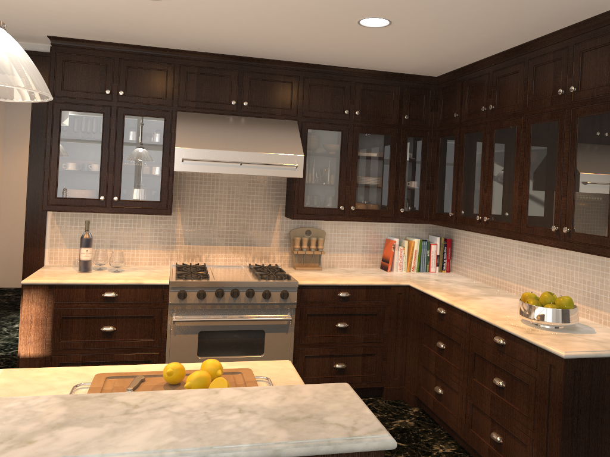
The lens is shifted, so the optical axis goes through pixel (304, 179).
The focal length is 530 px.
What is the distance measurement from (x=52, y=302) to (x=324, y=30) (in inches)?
99.2

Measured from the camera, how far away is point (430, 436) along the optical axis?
348 centimetres

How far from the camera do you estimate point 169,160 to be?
3962mm

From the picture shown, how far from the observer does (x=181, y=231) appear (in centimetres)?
427

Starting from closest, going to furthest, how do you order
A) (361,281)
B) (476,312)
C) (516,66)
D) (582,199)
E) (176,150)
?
(582,199)
(476,312)
(516,66)
(176,150)
(361,281)

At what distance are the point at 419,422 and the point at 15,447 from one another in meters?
3.22

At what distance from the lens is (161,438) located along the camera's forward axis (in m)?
1.08

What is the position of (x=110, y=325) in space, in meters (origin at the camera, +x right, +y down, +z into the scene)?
(-1.33, 1.00, 3.59)

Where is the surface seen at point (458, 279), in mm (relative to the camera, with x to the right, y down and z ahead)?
(1256, 824, 4307)

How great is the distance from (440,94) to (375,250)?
4.78ft

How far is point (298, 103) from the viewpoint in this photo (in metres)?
4.19

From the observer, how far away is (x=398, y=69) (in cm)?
425

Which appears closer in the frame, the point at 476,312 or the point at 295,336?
the point at 476,312

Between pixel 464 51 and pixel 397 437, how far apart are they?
262cm

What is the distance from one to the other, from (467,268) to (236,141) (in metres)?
2.21

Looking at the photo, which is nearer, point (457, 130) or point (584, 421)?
point (584, 421)

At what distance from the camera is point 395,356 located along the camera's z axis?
160 inches

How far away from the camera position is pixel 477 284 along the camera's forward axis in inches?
162

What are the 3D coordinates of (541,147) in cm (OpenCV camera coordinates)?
(142, -19, 315)

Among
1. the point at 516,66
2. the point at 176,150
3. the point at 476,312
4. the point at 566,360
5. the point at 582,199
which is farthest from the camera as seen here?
the point at 176,150

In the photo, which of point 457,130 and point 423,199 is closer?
point 457,130

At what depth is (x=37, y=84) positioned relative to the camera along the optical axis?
120 cm

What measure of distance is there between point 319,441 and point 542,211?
8.07 ft
